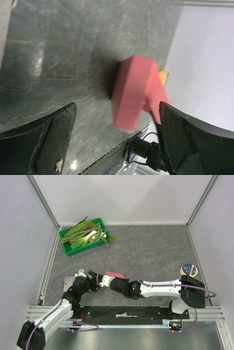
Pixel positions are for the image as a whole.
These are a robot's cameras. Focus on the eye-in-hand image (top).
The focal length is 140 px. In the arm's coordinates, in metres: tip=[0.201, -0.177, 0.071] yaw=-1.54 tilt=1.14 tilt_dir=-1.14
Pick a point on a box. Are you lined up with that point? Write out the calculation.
Box: pixel (133, 91)
Going straight down, the gripper lands at: (71, 92)
Error right in the image ~ 0.016 m
Error up in the image ~ 0.013 m
Image right, in the arm's axes = (cos(yaw), sin(yaw)) = (cos(-1.54), sin(-1.54)) = (0.031, -1.000)
Image up, in the arm's axes = (-sin(yaw), cos(yaw)) = (1.000, 0.031)
Move = error right * image right + error up * image up = 0.016 * (0.031, -1.000) + 0.013 * (1.000, 0.031) = (0.013, -0.016) m
Goal = tip + move = (0.201, -0.177) + (0.013, -0.016) = (0.214, -0.193) m
Distance to move = sqrt(0.013**2 + (-0.016)**2) = 0.021 m
Lined up (within 0.02 m)? 0.021 >= 0.02, so no
